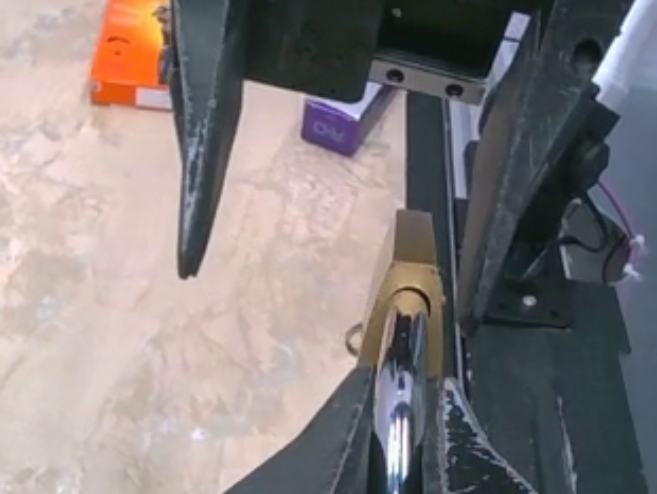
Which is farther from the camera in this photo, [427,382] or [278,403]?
[278,403]

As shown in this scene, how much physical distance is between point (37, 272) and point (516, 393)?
1.036 feet

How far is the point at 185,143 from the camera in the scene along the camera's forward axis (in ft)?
0.708

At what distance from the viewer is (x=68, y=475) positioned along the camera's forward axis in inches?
18.08

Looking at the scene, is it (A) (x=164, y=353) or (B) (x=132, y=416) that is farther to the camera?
(A) (x=164, y=353)

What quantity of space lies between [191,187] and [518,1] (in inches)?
4.05

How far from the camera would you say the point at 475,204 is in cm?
23.1

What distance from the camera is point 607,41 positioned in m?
0.205

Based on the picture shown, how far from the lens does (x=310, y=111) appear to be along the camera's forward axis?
67.0cm

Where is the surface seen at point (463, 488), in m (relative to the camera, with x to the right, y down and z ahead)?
(0.015, 0.027, 0.090)

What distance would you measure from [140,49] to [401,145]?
0.226 m

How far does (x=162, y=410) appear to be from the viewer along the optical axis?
19.44 inches

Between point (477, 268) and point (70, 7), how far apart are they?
65.0 cm

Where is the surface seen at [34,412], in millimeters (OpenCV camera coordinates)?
(-160, 92, 482)

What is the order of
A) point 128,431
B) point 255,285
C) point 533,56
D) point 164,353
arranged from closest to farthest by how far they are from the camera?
point 533,56 → point 128,431 → point 164,353 → point 255,285

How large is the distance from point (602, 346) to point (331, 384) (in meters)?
0.197

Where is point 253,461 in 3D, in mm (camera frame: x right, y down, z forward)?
(-41, 122, 479)

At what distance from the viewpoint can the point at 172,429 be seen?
48.7 centimetres

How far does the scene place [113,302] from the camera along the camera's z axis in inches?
21.45

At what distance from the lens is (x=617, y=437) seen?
0.512m

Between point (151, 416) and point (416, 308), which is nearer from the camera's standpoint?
point (416, 308)

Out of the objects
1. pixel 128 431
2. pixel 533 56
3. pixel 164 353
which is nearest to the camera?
pixel 533 56

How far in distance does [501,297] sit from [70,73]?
1.288ft
